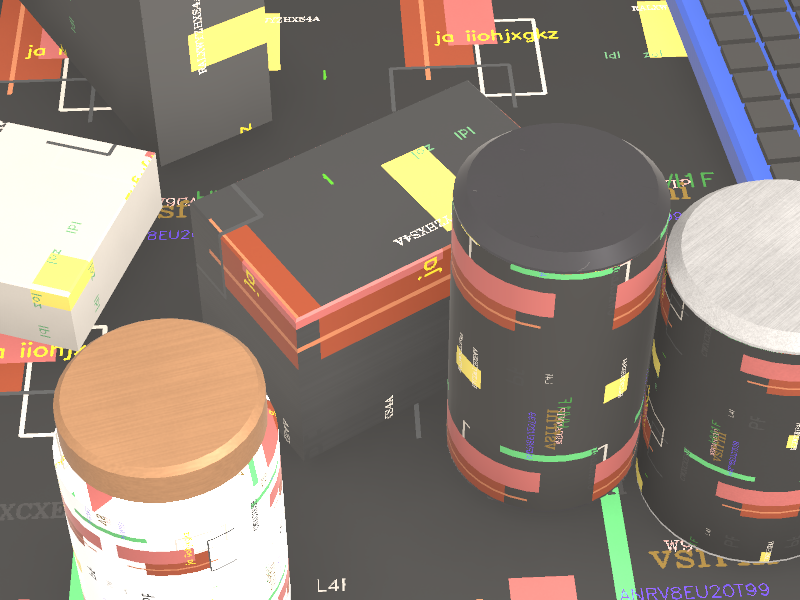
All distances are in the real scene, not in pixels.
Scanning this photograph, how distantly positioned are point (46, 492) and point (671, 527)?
0.212 metres

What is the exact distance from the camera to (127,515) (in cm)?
50.4

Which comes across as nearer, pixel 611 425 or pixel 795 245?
pixel 795 245

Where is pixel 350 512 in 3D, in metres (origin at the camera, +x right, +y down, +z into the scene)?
(-0.017, 0.072, 0.616)

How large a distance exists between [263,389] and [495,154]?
0.353ft

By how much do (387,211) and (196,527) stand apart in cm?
15.2

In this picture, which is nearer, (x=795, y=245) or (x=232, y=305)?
(x=795, y=245)

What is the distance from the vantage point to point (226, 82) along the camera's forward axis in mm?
729

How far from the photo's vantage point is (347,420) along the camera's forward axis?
2.068 feet

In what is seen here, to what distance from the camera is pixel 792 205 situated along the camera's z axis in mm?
561

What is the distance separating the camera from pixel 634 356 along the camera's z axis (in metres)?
0.572

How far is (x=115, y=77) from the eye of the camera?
29.18 inches

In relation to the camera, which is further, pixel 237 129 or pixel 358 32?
pixel 358 32

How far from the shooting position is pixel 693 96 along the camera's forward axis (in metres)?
0.769

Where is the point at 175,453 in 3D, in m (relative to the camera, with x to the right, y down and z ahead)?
(-0.061, 0.042, 0.496)

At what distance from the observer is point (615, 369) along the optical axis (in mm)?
568

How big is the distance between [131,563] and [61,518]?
0.341 feet

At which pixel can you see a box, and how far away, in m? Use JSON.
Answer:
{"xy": [345, 266], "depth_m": 0.597}
